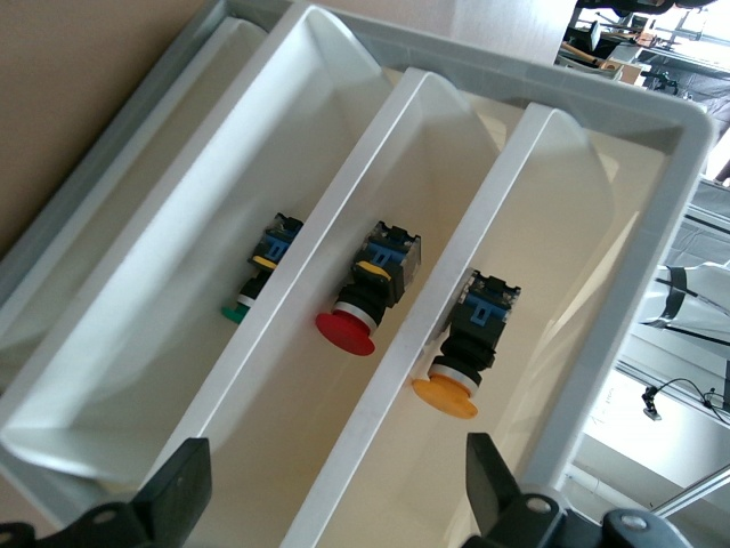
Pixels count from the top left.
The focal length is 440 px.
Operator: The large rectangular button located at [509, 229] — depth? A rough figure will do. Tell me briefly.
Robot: I can't see the large rectangular button here.
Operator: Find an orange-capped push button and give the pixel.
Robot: [461, 348]
